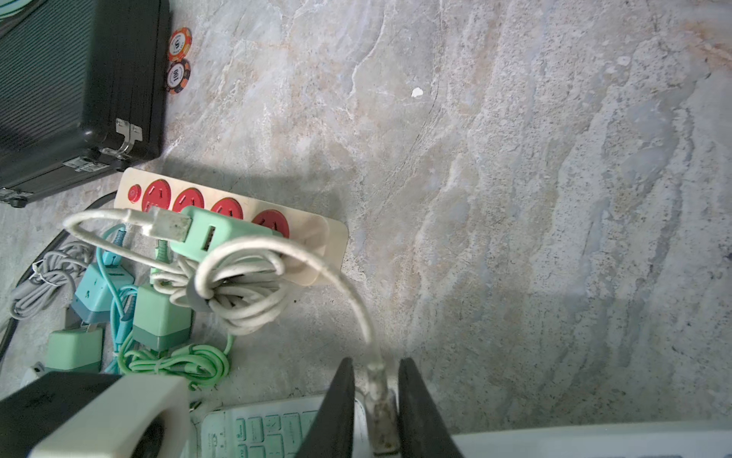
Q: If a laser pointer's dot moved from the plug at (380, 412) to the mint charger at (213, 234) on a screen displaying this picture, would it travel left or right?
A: Left.
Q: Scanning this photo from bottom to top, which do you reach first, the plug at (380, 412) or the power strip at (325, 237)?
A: The plug.
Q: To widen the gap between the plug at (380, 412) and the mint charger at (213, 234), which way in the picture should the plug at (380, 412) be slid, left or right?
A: Right.
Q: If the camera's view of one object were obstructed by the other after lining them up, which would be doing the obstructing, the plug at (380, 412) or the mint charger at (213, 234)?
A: The plug.
